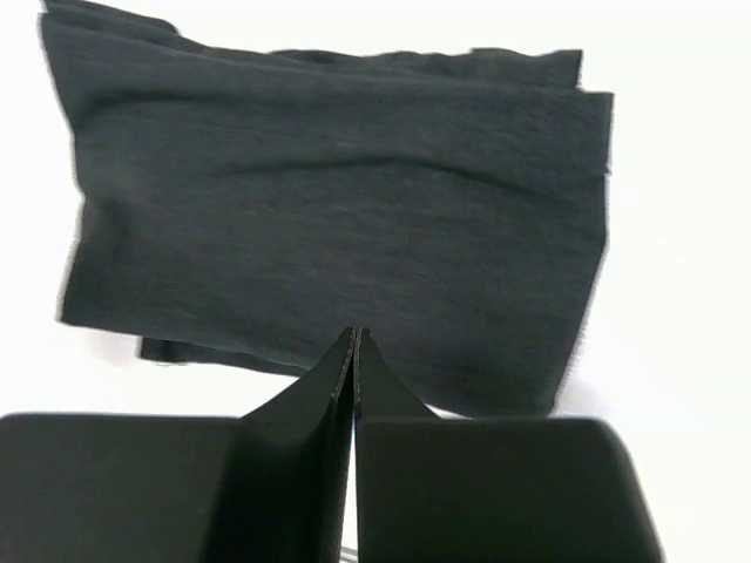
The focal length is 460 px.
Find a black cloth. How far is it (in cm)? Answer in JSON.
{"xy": [283, 198], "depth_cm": 26.5}
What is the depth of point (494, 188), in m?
0.236
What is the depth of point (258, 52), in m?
0.274
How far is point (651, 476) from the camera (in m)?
0.249
